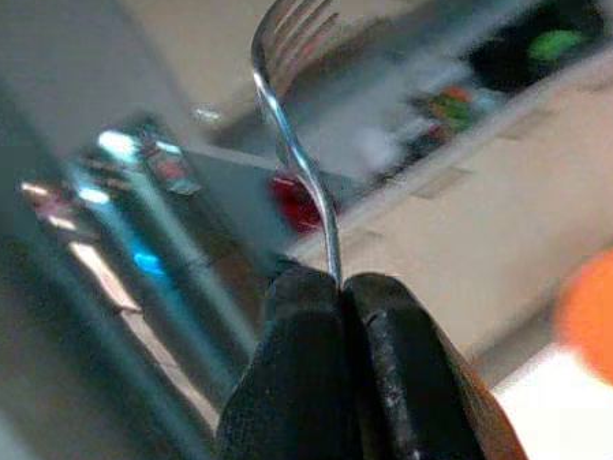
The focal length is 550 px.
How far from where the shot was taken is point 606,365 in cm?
34.3

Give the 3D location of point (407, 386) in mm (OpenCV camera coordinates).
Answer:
(12, 18, 64)

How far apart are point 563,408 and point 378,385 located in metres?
0.322

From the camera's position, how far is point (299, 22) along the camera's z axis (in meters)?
0.148

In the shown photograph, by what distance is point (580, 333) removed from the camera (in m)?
0.381

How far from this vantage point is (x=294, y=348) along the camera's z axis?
0.069 m

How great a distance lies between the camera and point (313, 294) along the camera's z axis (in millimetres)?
84

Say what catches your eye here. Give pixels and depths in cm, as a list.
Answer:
- fork (272, 63): 13.0 cm

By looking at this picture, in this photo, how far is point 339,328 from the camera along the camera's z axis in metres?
0.075

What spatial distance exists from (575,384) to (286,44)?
0.313m

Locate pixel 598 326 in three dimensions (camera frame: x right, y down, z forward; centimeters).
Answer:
(20.0, 6.7, 38.0)

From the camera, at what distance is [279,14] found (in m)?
0.138

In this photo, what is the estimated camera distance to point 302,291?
0.279ft
